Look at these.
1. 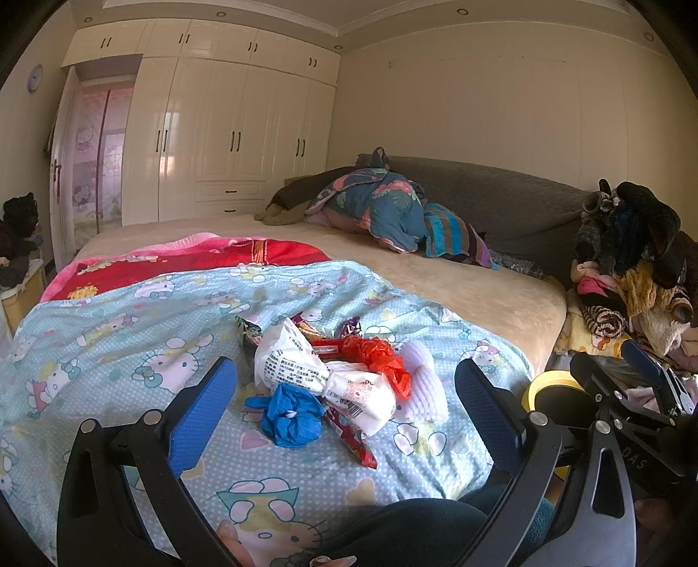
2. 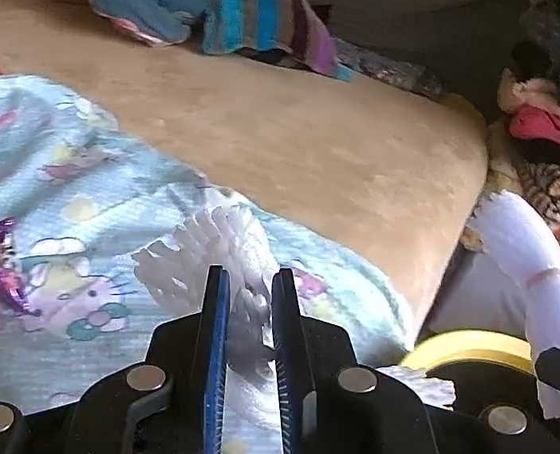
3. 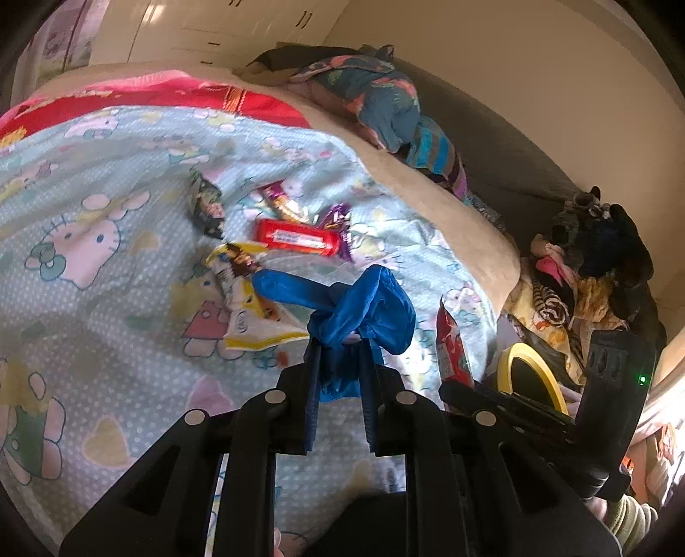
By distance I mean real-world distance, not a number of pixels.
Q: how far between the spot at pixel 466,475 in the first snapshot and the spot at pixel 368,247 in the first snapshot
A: approx. 1.10 meters
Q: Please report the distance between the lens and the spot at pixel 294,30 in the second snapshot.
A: approx. 1.14 meters
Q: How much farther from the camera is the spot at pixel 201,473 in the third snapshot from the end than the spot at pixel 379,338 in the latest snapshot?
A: 0.06 meters
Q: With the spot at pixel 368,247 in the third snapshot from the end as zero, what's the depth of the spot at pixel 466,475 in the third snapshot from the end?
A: approx. -1.02 meters
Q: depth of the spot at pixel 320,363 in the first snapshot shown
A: approx. 0.27 meters
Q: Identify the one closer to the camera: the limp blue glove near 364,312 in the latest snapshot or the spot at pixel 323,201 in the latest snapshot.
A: the limp blue glove near 364,312 in the latest snapshot
